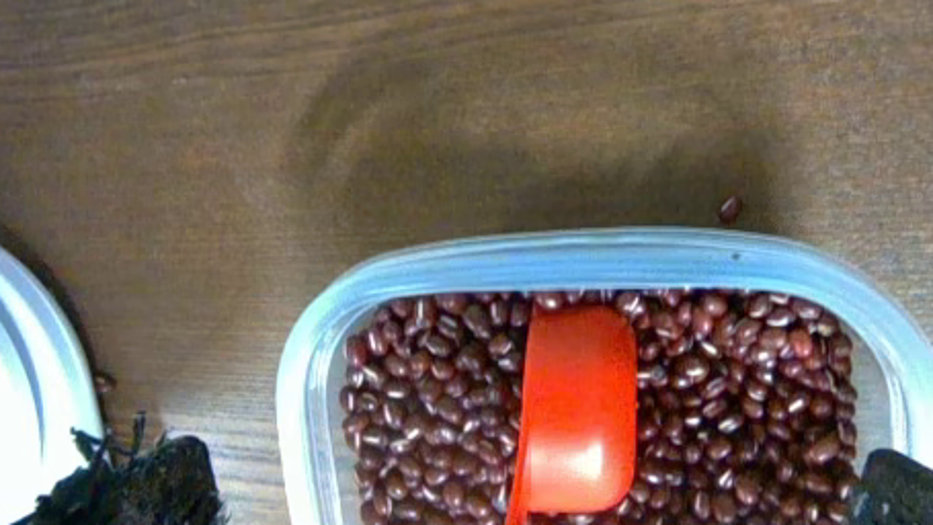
Query: How far should you strafe to line up with the scoop seen at x=581, y=355?
Result: Right: 9 mm
Query: gripper pushed 140 mm where it points... still short of the scoop seen at x=581, y=355? Yes or no?
Result: No
